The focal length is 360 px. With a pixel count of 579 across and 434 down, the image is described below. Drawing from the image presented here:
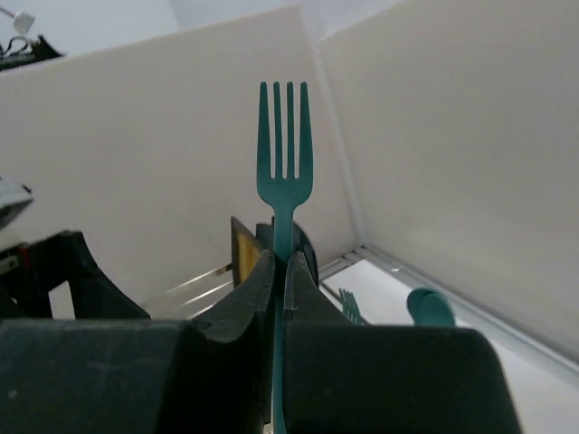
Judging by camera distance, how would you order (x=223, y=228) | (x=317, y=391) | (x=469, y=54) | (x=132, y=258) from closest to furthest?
(x=317, y=391), (x=469, y=54), (x=132, y=258), (x=223, y=228)

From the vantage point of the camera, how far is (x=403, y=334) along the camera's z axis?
0.033m

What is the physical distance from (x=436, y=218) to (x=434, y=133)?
6.23 inches

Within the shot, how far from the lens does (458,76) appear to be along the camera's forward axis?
0.466 m

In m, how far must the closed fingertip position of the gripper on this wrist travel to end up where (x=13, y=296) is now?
0.300

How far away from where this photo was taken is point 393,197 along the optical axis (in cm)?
71.9

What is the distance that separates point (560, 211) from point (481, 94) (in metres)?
0.170

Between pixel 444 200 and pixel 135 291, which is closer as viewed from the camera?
pixel 444 200

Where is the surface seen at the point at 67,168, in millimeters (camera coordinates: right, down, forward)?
(-392, -78, 599)

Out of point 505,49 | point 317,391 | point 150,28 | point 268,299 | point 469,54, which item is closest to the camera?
point 317,391

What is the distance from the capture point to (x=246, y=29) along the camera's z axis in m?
0.665

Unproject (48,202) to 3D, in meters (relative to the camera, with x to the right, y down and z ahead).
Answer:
(-0.426, -0.021, 0.600)

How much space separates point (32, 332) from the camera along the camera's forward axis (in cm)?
3.3

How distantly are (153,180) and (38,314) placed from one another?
378 mm

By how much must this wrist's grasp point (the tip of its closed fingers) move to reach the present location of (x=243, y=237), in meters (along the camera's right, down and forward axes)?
(-0.078, 0.017, 0.407)

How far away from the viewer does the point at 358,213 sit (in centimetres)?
87.4

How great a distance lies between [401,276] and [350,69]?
42.5 centimetres

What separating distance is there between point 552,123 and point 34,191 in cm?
74.9

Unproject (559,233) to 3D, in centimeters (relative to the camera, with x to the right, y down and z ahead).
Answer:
(32.0, 2.4, 42.9)

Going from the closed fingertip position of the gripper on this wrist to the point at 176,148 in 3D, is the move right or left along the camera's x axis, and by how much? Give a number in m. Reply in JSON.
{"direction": "left", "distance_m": 0.221}

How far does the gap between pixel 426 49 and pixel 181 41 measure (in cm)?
41.4

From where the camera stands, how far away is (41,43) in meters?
0.807

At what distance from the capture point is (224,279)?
68.2 cm

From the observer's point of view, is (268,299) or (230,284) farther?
(230,284)

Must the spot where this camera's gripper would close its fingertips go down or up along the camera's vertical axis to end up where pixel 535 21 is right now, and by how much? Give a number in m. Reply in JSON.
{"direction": "up", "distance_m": 0.217}

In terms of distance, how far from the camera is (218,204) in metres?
0.731

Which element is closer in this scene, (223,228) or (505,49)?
(505,49)
